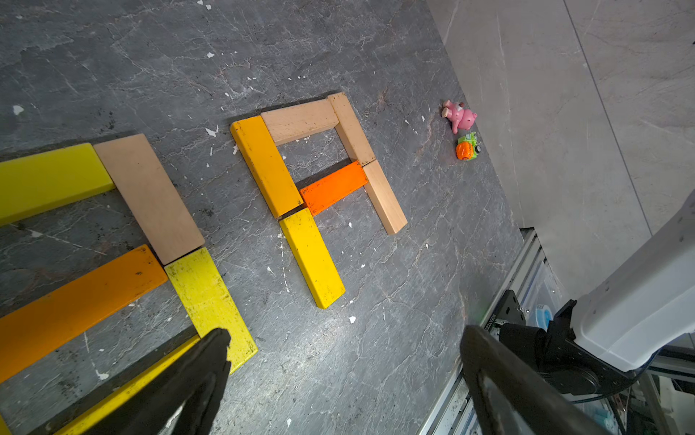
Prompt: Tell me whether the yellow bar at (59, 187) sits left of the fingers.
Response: yes

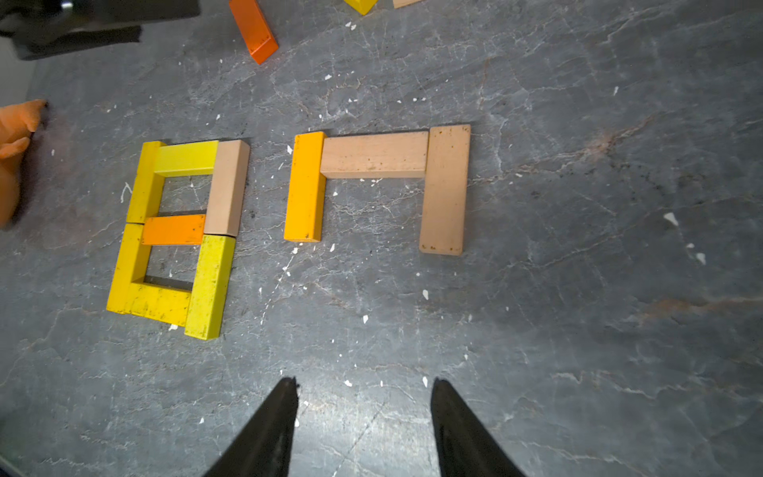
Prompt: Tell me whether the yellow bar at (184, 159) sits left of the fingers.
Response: yes

